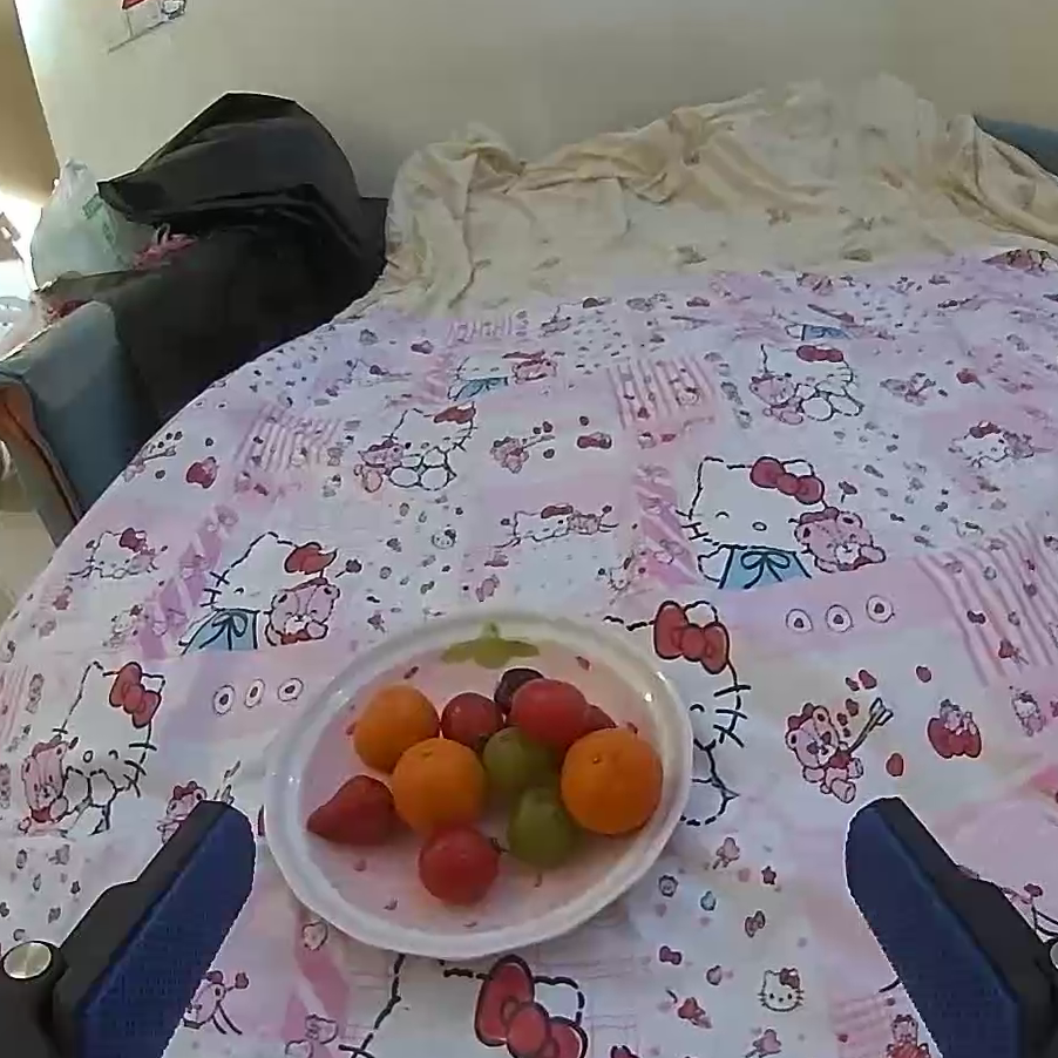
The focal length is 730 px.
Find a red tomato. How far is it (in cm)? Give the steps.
Pixel: (458, 866)
Edge pixels: (430, 837), (486, 893)
Size in pixels = sqrt((486 - 430)**2 + (893 - 837)**2) = 79 px
Physical size ~ 3.3 cm
Distance from the camera = focal length * physical size / size in pixels = 730 * 3.3 / 79 = 30.5 cm
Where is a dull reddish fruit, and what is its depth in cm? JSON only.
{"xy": [359, 818], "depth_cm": 31.1}
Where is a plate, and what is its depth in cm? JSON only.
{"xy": [366, 893], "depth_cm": 29.2}
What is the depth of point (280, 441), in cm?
60.1
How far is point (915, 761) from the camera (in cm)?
28.6
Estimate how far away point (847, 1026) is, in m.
0.204
